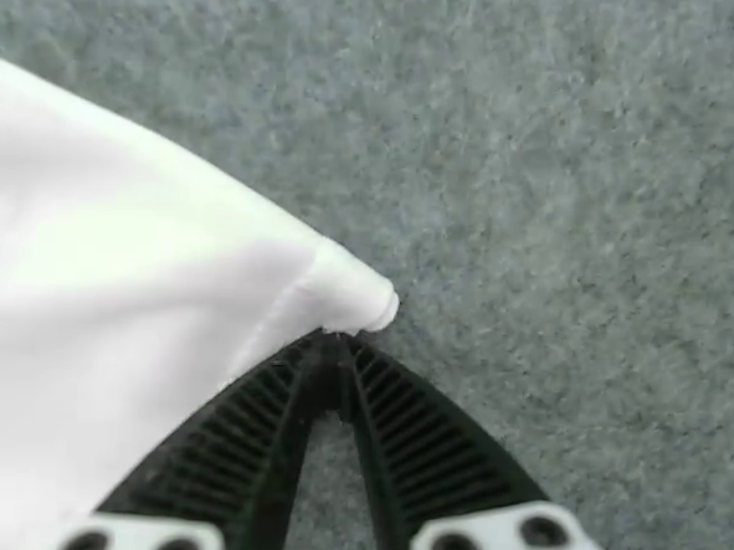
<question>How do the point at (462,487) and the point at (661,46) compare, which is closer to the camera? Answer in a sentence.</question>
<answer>The point at (462,487) is the nearer one.</answer>
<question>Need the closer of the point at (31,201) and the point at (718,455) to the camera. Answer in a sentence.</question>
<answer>I'd say the point at (31,201).</answer>
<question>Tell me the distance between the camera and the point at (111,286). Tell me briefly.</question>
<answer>About 111 millimetres from the camera.</answer>
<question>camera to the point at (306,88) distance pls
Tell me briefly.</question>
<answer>Looks like 112 millimetres.</answer>
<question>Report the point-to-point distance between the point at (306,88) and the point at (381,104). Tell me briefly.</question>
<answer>Around 15 millimetres.</answer>
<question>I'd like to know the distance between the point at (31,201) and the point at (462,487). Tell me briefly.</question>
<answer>Best guess: 94 millimetres.</answer>
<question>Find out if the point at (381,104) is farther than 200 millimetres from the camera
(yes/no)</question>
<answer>No</answer>
